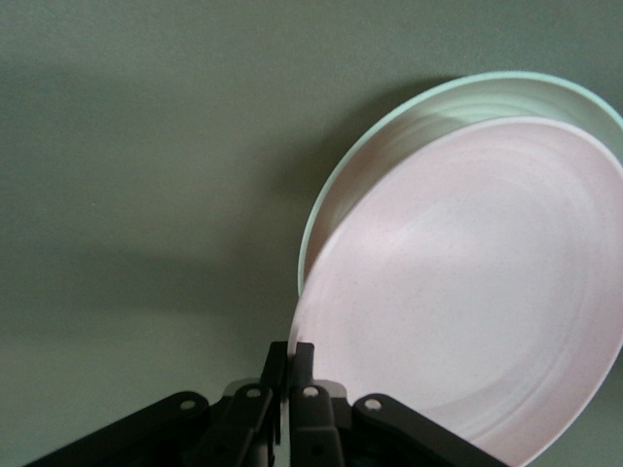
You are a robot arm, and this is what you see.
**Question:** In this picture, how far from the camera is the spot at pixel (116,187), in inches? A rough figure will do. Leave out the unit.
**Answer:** 7

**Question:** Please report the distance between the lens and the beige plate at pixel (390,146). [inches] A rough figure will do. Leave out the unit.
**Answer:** 7

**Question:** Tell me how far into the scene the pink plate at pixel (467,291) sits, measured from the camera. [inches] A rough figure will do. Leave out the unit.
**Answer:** 7

